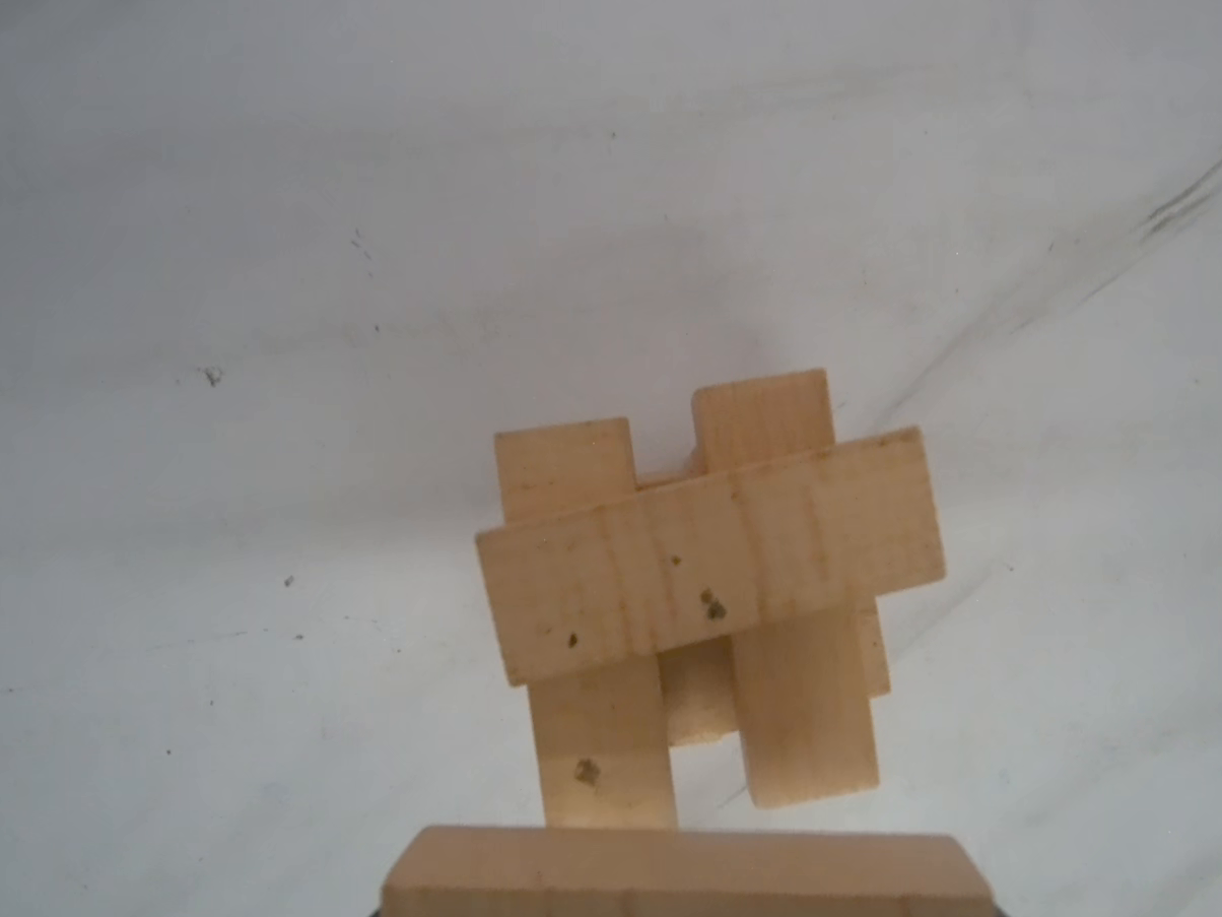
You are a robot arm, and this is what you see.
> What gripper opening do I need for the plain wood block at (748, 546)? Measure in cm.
2.4 cm.
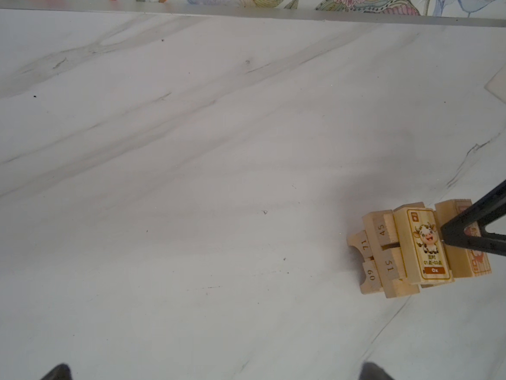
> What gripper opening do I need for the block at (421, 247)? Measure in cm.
3.2 cm.
